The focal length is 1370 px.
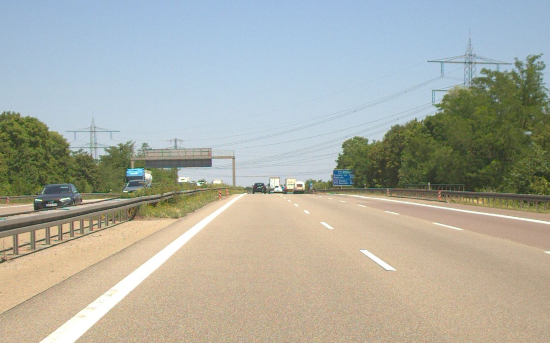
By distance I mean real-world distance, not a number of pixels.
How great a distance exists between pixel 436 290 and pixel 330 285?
1516 mm

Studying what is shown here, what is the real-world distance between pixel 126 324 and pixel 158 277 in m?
6.39

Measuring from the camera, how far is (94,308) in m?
15.5

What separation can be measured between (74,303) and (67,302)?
23cm

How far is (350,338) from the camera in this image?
41.8 feet

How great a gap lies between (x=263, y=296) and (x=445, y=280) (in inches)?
158

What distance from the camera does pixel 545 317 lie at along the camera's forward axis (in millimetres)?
14921

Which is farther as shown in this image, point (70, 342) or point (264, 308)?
point (264, 308)

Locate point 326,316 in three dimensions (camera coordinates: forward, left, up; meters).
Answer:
(14.66, -0.55, -1.55)

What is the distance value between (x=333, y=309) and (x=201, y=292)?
8.46ft

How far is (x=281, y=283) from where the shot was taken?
19250mm

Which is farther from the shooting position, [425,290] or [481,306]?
[425,290]

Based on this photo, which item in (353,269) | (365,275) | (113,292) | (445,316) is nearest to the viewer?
(445,316)

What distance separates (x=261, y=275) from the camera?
67.2 feet

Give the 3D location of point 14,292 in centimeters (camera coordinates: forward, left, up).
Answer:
(1775, 337, -156)

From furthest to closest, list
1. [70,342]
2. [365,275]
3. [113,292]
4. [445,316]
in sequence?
[365,275] → [113,292] → [445,316] → [70,342]

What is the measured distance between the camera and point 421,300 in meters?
16.6

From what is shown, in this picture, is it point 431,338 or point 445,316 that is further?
point 445,316

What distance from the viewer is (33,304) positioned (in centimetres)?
1597

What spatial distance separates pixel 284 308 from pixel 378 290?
2815 millimetres

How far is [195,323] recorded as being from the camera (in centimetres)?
1402

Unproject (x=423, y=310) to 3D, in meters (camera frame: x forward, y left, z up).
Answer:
(15.53, -1.68, -1.57)

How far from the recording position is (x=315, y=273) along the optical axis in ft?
69.3
